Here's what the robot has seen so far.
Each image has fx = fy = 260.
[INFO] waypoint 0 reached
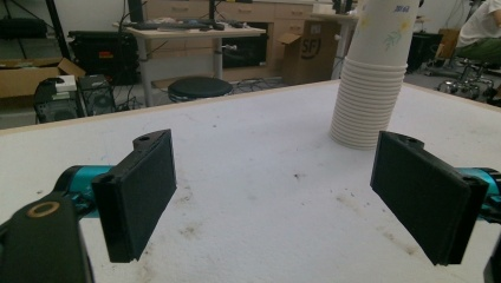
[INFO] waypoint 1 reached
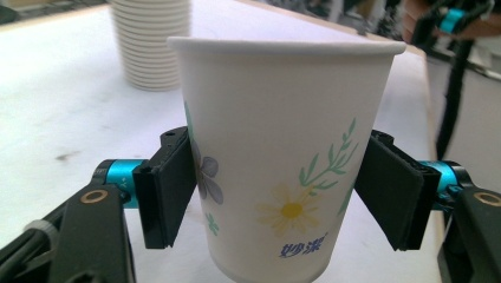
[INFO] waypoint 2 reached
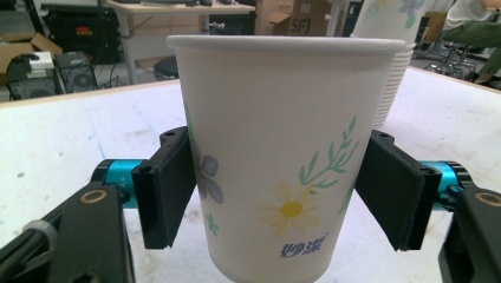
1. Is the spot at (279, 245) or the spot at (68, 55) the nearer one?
The spot at (279, 245).
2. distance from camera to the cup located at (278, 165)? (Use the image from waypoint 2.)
0.07 m.
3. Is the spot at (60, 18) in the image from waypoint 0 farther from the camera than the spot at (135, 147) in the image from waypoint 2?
Yes.
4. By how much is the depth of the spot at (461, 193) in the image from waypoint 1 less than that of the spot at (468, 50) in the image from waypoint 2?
2.88 m.
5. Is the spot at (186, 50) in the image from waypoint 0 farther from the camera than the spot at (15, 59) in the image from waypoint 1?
Yes.
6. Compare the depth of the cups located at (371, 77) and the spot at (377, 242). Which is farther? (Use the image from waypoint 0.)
The cups located at (371, 77).
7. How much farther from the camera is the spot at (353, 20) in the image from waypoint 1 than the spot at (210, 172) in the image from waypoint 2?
2.77 m.
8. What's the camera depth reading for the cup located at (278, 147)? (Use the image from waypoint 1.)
0.07 m.
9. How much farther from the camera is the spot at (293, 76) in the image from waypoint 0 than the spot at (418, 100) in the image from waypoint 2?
2.28 m.
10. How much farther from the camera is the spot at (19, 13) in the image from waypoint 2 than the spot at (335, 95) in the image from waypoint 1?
1.97 m.
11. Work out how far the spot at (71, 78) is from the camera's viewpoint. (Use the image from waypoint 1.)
0.26 m.
